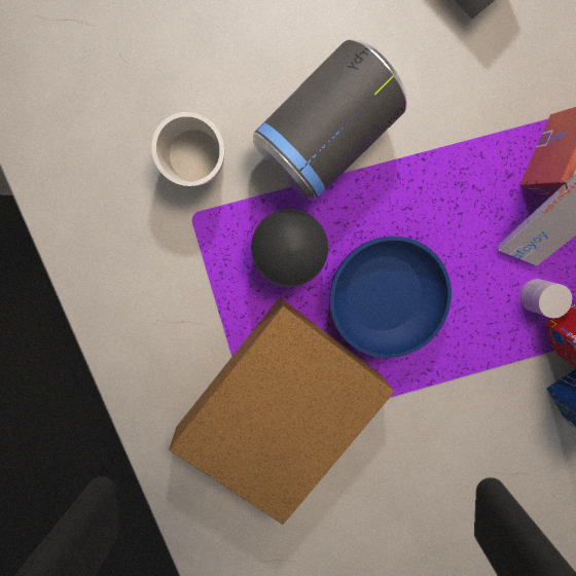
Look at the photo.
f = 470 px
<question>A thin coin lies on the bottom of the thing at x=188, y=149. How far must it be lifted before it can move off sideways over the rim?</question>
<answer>About 48 mm</answer>
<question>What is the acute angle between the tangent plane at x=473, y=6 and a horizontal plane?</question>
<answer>About 90 deg</answer>
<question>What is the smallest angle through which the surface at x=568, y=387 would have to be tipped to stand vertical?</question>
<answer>About 0 deg</answer>
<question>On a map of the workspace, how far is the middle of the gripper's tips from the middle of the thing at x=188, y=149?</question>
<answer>About 143 mm</answer>
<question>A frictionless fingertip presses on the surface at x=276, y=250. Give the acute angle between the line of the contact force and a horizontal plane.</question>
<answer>About 65 deg</answer>
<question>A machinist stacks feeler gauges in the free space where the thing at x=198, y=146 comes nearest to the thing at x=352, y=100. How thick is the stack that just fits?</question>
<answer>About 24 mm</answer>
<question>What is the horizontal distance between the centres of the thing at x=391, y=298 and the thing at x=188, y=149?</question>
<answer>About 215 mm</answer>
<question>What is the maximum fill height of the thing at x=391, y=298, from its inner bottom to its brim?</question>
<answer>About 22 mm</answer>
